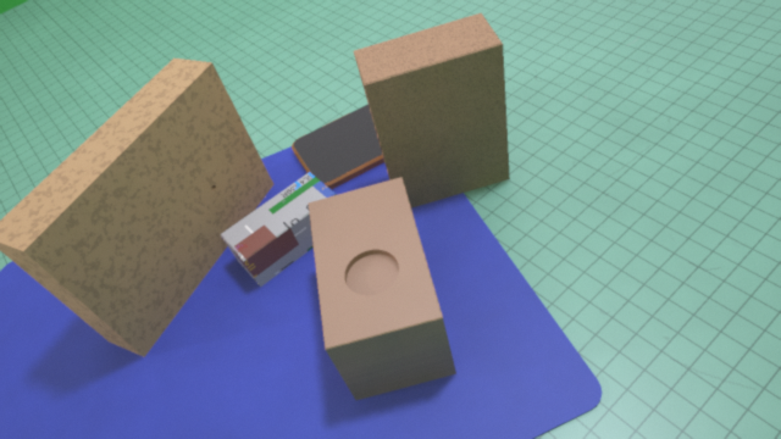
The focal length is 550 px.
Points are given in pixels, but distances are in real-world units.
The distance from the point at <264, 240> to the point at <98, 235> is 0.095 metres.
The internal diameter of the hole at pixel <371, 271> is 0.029 metres.
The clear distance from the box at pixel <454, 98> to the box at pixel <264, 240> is 0.038 metres.
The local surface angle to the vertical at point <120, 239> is 0°.
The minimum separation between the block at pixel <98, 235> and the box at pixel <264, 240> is 0.016 metres.
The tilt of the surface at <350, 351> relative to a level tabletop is 90°.
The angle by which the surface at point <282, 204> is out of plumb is 90°.
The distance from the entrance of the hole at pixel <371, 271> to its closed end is 0.004 metres.
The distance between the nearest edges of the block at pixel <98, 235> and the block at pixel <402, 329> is 0.086 metres.
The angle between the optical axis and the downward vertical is 42°.
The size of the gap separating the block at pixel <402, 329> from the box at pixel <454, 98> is 0.029 metres.
